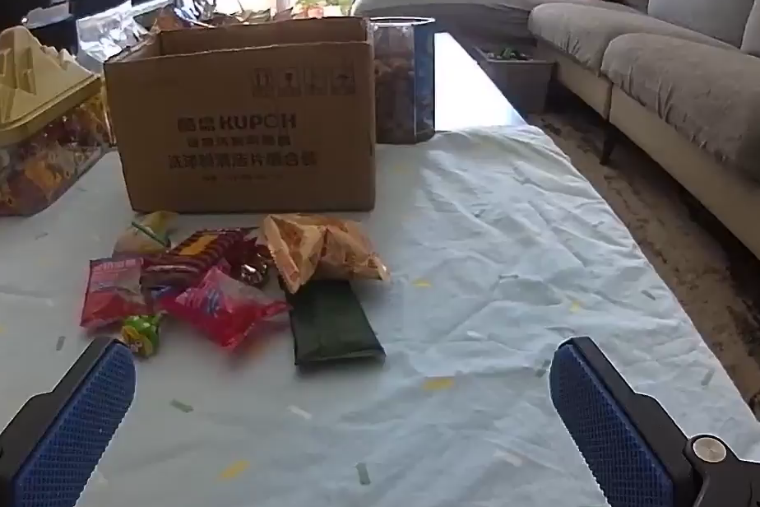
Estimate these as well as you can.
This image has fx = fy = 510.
The breadth of the green snack packet @ (328,325) is about 4.7 cm.
The gold lid has a depth from the camera of 47.7 cm.
In this photo, of the cardboard box and the green snack packet @ (328,325), the more distant one is the cardboard box.
